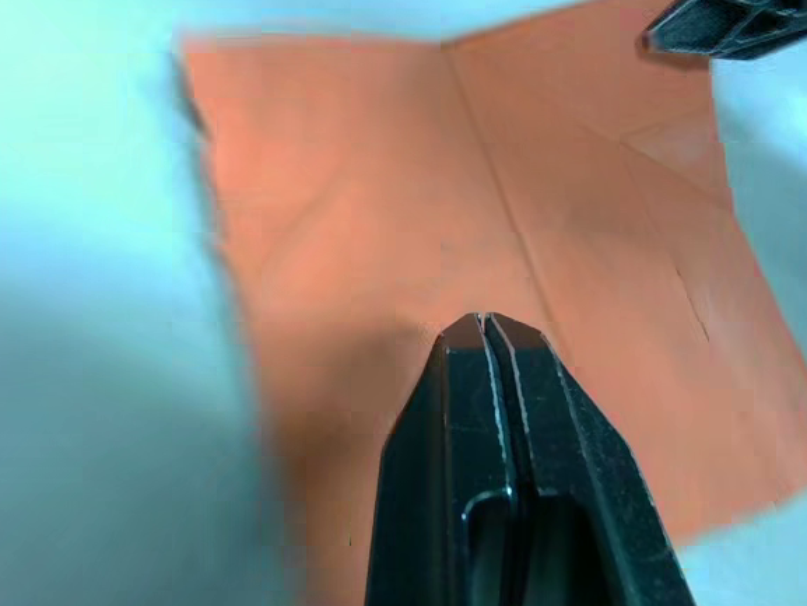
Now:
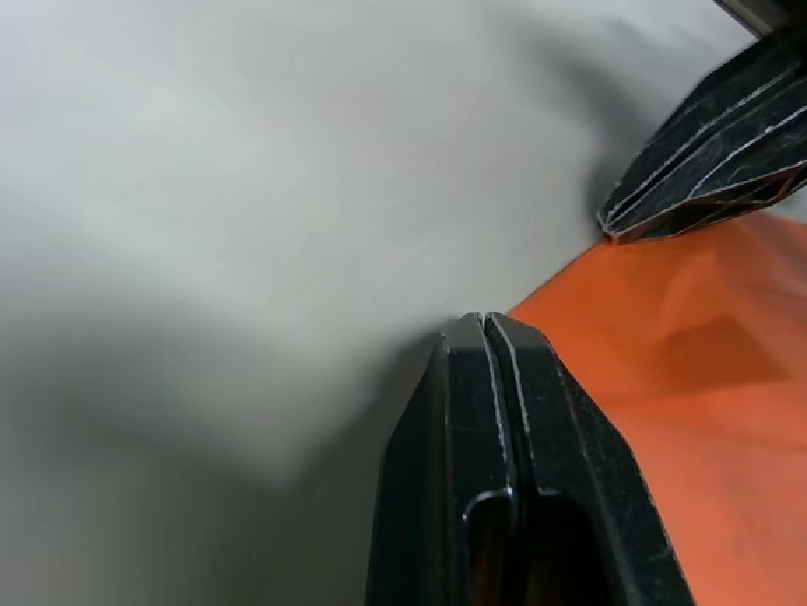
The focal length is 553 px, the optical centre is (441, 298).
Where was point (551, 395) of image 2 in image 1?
on the gripper
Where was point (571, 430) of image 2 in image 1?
on the gripper
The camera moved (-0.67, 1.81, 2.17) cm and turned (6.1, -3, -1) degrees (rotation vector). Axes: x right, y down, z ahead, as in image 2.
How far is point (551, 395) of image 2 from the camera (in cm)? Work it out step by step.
In image 1: it moves with the camera, so can't triangulate
Estimated depth ≈ 6.8 cm
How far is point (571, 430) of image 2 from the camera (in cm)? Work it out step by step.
In image 1: it moves with the camera, so can't triangulate
Estimated depth ≈ 6.4 cm
